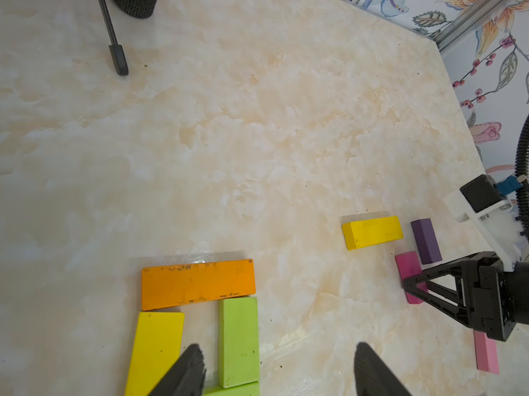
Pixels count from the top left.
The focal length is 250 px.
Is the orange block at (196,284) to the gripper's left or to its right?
left
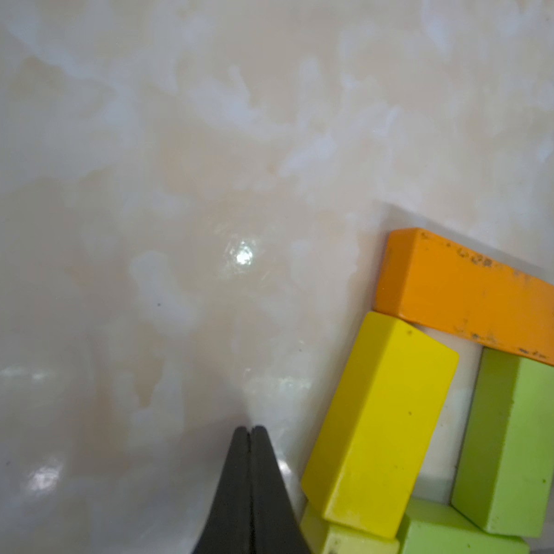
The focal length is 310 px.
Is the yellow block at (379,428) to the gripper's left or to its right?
right
